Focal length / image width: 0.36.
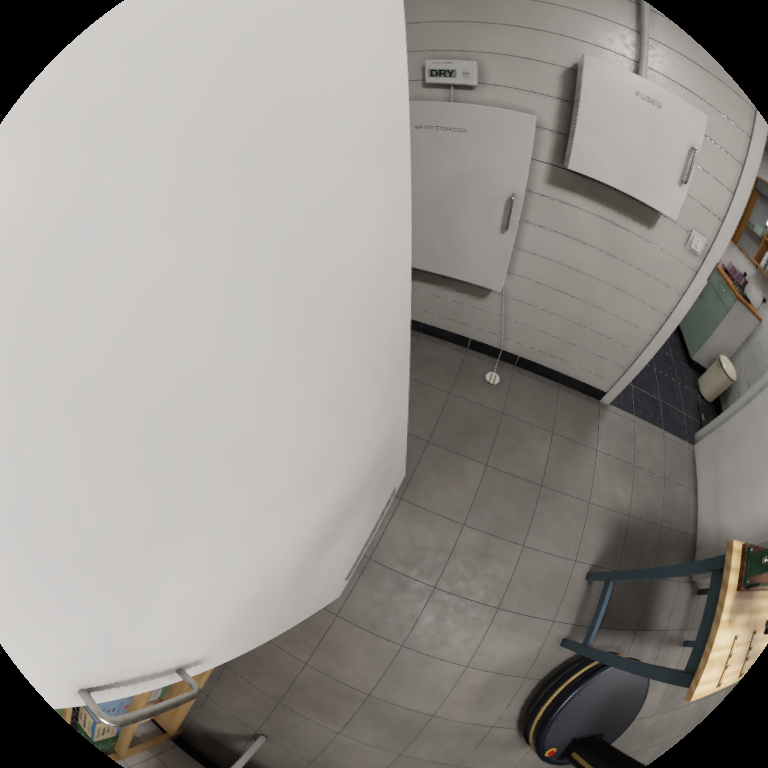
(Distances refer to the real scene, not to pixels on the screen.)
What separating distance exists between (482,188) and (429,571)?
1.456 meters

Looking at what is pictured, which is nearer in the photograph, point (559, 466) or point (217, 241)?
point (217, 241)

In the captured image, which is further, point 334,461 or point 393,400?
point 393,400

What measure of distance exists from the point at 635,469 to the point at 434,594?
4.200ft

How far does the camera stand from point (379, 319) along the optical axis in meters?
0.315

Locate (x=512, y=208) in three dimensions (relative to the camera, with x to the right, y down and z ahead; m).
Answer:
(0.436, -0.596, 0.750)

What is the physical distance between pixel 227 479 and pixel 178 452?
5.3 centimetres

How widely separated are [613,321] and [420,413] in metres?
1.064

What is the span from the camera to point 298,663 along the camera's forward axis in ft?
2.358

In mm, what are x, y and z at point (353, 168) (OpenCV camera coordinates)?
(-22, -159, 162)

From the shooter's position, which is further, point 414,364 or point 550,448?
point 414,364

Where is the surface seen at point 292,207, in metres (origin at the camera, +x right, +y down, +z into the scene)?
(-0.053, -0.103, 0.134)

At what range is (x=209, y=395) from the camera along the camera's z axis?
133 mm

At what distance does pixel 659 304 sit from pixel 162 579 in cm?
155.8

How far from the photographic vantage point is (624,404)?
4.269ft

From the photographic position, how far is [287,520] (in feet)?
0.888

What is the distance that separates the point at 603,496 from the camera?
1031mm

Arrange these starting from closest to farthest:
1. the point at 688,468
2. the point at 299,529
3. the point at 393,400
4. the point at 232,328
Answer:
the point at 232,328 → the point at 299,529 → the point at 393,400 → the point at 688,468

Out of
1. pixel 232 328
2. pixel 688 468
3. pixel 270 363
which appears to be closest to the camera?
pixel 232 328

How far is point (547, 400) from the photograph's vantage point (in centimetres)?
136.8

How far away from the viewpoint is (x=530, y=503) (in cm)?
107.8

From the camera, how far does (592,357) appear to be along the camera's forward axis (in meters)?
1.171

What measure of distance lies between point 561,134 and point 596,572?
1720 millimetres
